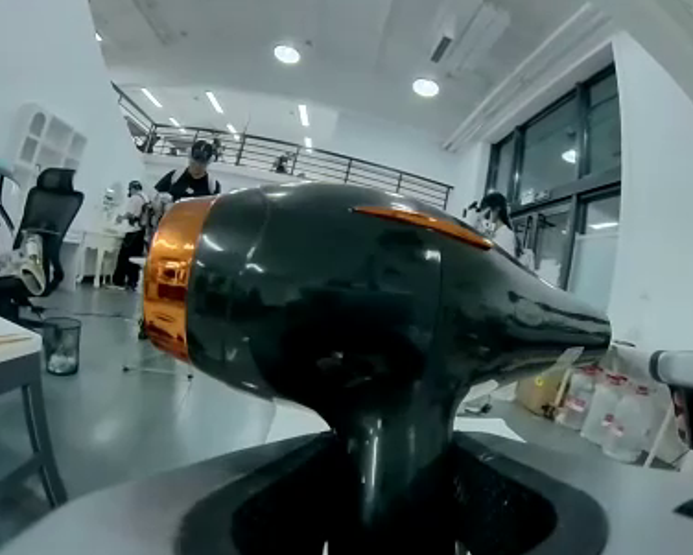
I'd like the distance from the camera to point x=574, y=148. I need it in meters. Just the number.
3.13
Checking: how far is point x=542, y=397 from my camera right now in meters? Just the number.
1.81
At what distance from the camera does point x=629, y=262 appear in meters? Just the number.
1.76
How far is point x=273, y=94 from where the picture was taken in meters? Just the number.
6.69
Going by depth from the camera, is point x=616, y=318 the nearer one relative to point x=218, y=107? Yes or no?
Yes
